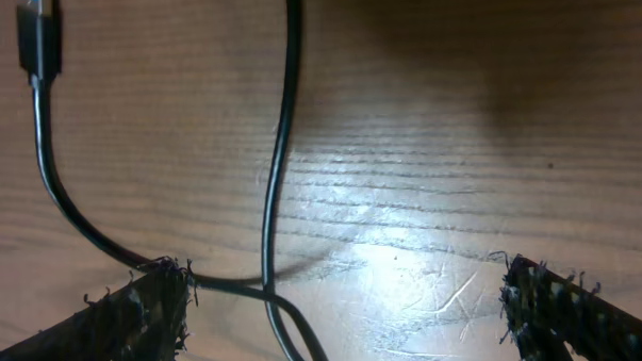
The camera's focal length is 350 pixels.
Measured along the approach axis, the fingertips are short of the black USB plug at <38, 32> by 3 in.
Relative to the jaws, the side-to-side position of the black USB plug at <38, 32> is 5 in to the left.
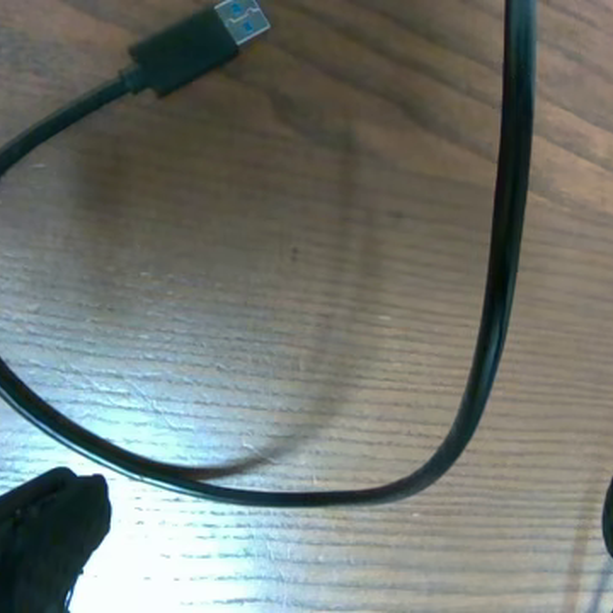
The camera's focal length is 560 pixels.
Measured along the approach axis, the fingertips are short of the black USB plug at <198, 43> by 4 in.
Relative to the jaws, the side-to-side position of the black USB plug at <198, 43> is 2 in to the left.
